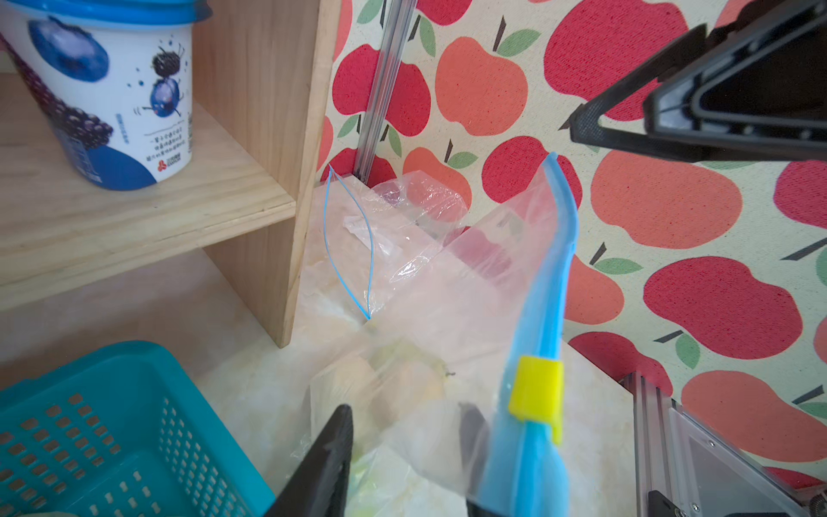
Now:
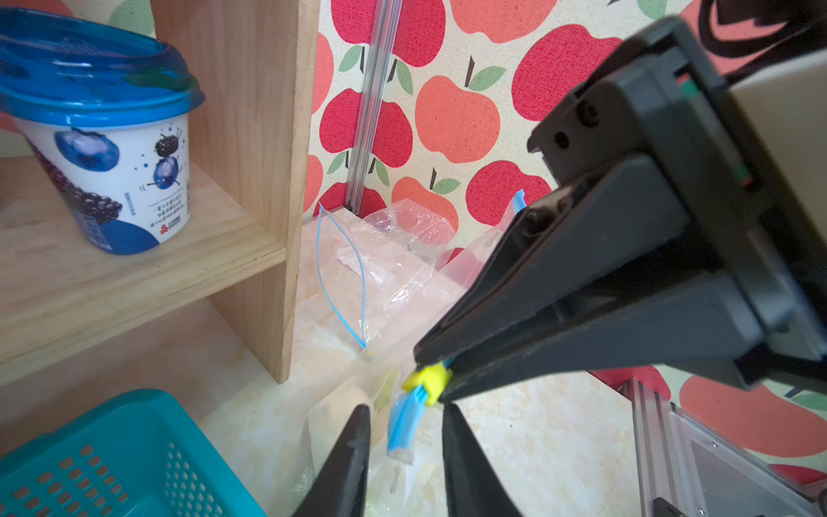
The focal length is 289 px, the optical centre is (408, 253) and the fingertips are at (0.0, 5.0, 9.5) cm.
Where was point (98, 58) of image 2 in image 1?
out of view
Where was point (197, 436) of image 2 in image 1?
[193, 394]
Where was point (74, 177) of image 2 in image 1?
[55, 86]
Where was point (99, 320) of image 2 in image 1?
[85, 257]
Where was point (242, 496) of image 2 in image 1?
[238, 458]
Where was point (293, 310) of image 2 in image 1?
[298, 272]
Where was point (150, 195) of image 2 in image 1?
[147, 122]
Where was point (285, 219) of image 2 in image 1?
[298, 168]
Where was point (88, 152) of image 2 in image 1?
[70, 54]
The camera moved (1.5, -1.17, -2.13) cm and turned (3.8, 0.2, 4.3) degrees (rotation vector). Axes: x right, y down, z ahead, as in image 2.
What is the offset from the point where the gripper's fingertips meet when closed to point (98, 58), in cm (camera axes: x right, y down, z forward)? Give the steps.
Match in image 1: out of view, so can't triangulate
Depth ≈ 13.8 cm
Right of the camera ≈ -14.8 cm
Down from the camera ≈ -8.8 cm
From the fingertips = (right, down, depth) − fingertips = (-14.8, -8.8, 13.8) − (0.0, 5.0, 9.5) = (-14.8, -13.8, 4.3) cm
If I closed now, would that point be between the fingertips? no
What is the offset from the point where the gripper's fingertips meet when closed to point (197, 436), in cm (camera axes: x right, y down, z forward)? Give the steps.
Match in image 1: (193, 394)
Lens distortion: small
Without the rotation = (193, 394) rotated by (-3.8, -0.2, -4.3) degrees = (196, 436)
Parallax in x = 196 − 197 = -1 px, too small to triangulate
Depth ≈ 22.3 cm
Right of the camera ≈ -16.3 cm
Down from the camera ≈ 13.3 cm
From the fingertips = (right, down, depth) − fingertips = (-16.3, 13.3, 22.3) − (0.0, 5.0, 9.5) = (-16.3, 8.3, 12.8) cm
If I closed now, would that point be between the fingertips? no
